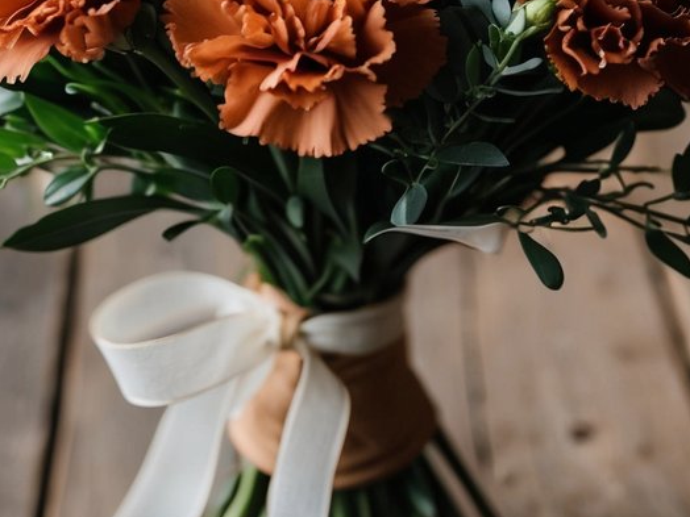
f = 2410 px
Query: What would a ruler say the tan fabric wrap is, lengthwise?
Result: 0.054 metres.
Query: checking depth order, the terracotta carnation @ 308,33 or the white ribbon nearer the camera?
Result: The terracotta carnation.
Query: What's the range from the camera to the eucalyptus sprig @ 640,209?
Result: 0.601 metres.
